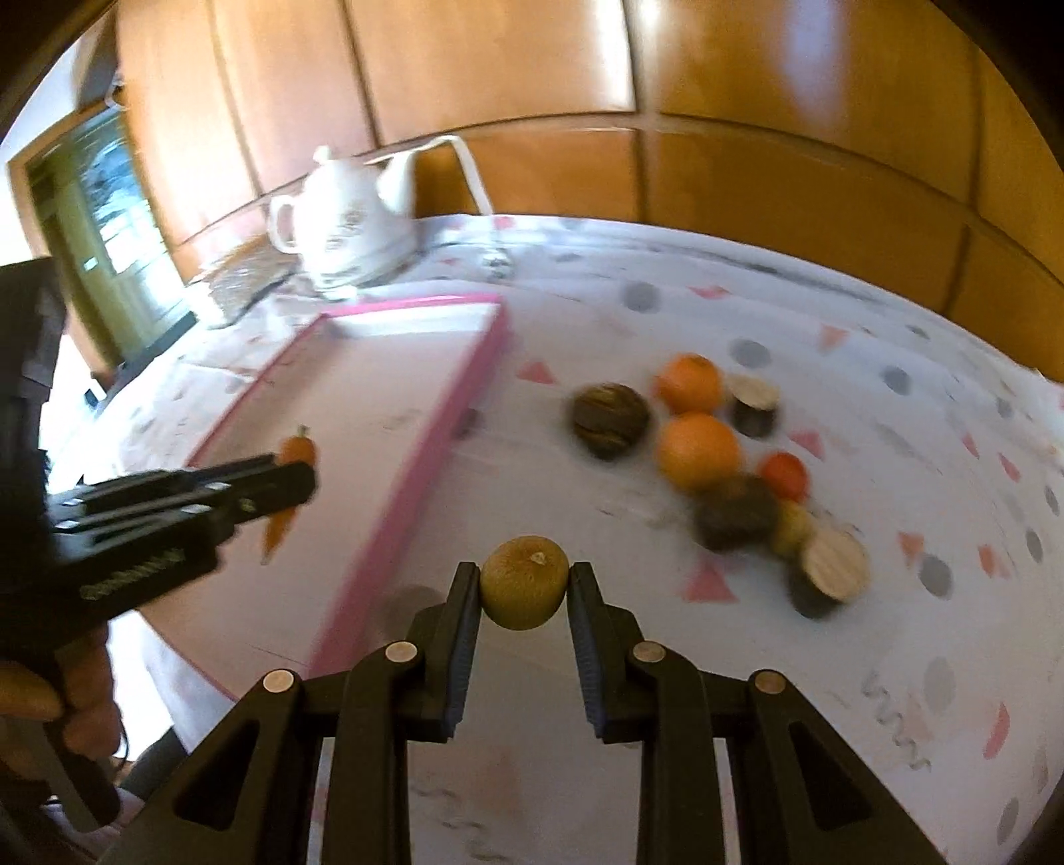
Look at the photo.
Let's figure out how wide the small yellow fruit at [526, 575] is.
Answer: 0.024 metres
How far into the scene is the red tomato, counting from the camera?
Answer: 0.174 metres
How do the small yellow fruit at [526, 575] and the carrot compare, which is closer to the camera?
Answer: The small yellow fruit
